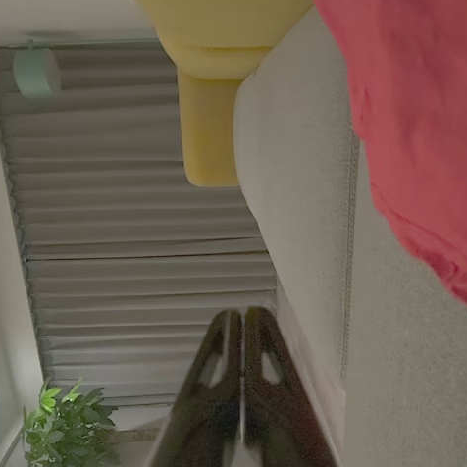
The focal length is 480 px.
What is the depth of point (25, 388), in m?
4.172
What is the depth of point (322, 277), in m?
0.658
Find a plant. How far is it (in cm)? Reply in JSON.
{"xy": [69, 427], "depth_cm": 342.8}
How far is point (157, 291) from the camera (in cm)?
400.4
